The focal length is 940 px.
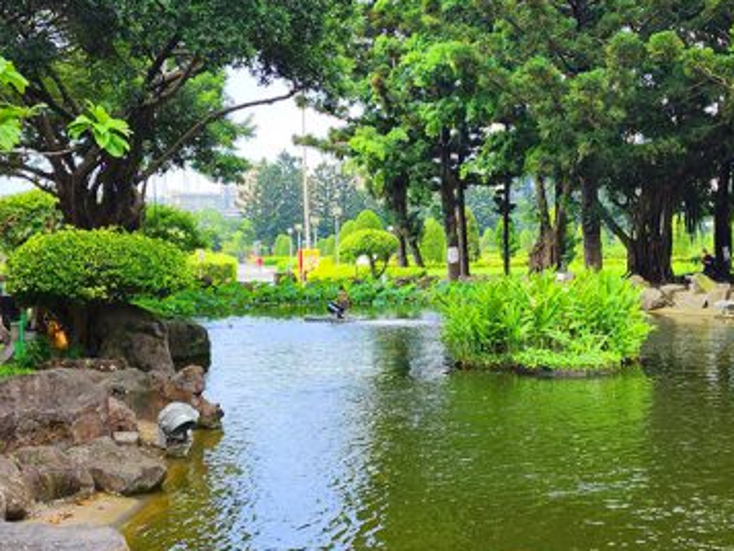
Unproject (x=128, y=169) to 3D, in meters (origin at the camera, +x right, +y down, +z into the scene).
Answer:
(-5.25, -2.35, 22.09)

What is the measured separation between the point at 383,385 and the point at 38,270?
4.93 meters

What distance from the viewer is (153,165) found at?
2417 centimetres

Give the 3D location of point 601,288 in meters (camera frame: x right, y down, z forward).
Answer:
(3.88, 0.22, 15.22)

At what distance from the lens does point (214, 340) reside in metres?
22.1

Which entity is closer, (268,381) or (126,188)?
(268,381)

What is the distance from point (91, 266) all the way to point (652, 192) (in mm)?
25762

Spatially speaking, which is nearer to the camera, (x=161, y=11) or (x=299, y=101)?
(x=161, y=11)

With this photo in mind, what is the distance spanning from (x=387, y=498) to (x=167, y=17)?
39.3 feet

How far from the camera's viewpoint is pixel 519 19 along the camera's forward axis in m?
29.5

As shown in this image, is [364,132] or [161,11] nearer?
[161,11]

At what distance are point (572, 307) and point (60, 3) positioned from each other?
10.5 meters

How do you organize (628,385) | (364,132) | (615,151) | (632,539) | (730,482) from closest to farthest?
(632,539) < (730,482) < (628,385) < (615,151) < (364,132)

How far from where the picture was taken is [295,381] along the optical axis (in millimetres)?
14938

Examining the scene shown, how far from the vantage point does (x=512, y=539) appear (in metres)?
6.54

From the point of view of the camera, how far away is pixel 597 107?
27911 millimetres

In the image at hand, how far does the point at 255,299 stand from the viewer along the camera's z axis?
33760 millimetres

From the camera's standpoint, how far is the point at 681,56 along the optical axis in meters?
26.1

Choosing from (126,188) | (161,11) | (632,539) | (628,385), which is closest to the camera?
(632,539)

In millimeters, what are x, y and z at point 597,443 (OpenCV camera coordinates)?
(2408, 1750, 9577)

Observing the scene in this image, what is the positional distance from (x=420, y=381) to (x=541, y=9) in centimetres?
1854

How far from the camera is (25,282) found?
1273 centimetres

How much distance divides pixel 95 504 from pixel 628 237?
99.0 ft
